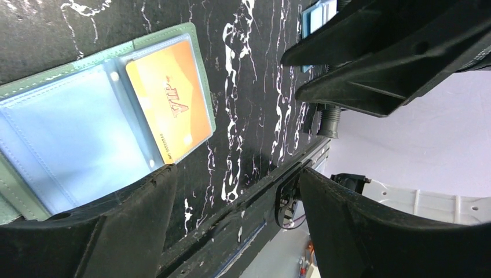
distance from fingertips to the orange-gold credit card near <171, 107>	78mm.
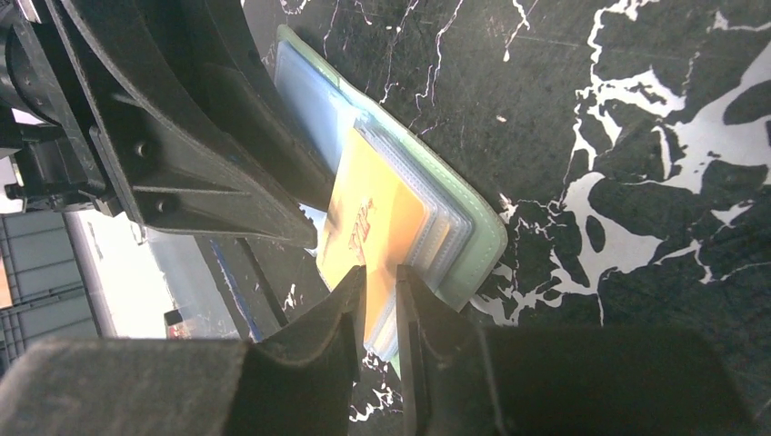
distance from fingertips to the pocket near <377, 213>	24mm.
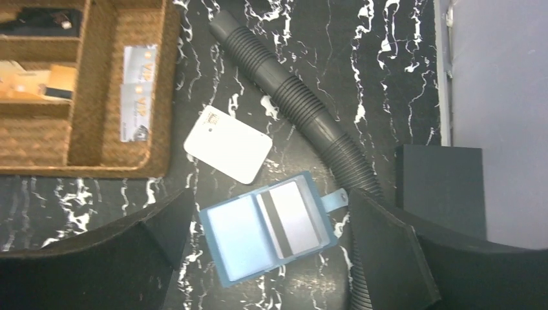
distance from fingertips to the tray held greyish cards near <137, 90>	334mm.
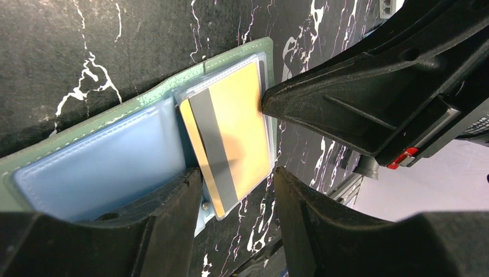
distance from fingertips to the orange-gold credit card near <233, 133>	22mm.
